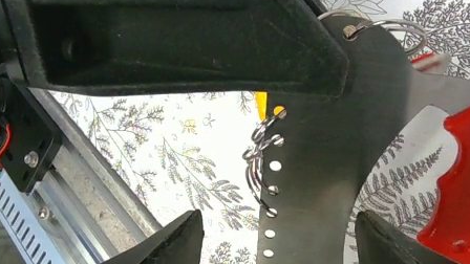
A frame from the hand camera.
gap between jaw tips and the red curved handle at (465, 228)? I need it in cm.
~6.6cm.
